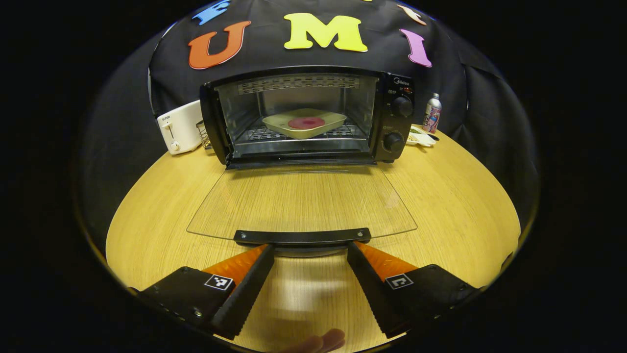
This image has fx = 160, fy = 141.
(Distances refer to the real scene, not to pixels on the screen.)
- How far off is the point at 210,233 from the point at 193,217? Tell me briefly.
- approx 5.5 cm
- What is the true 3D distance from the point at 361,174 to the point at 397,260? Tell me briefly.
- Close to 18.7 cm.
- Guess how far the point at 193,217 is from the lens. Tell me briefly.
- Close to 18.7 cm.
